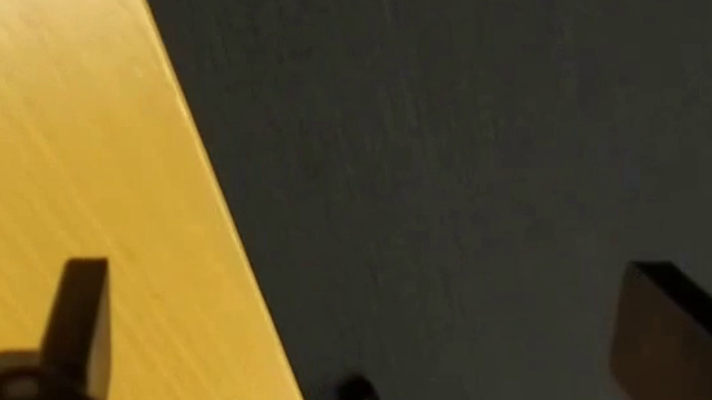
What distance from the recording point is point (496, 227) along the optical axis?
1716 mm

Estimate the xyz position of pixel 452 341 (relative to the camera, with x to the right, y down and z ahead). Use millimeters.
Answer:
(169, 258, 1813)

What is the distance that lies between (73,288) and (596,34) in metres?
1.543

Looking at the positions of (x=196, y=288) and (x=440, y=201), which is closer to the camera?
(x=196, y=288)

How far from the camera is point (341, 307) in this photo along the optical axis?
1.642 meters

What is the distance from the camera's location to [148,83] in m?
0.271

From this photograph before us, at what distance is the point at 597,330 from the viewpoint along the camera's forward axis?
1.998 m

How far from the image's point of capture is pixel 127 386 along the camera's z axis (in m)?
0.323

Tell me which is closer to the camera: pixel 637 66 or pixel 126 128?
pixel 126 128

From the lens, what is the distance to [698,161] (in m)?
1.879

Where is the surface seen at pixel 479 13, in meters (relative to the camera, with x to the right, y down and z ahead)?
(0.179, -0.280, 1.465)

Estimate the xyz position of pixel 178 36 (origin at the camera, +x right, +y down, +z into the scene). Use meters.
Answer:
(-0.237, -0.218, 1.242)

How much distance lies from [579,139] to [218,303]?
1444 millimetres

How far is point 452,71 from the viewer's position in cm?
149.7

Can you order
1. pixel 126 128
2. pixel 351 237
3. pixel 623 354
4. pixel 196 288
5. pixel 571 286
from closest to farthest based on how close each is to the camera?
pixel 623 354, pixel 126 128, pixel 196 288, pixel 351 237, pixel 571 286

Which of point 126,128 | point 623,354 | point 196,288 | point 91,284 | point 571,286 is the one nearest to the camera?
point 91,284

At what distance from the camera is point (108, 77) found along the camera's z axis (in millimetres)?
261

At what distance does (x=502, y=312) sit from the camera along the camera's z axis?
184.0 centimetres

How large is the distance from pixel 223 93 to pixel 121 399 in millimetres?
1025

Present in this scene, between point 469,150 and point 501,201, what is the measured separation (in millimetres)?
140

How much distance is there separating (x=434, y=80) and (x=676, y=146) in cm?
56.6

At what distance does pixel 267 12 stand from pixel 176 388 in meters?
1.012

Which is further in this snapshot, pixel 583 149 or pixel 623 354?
pixel 583 149
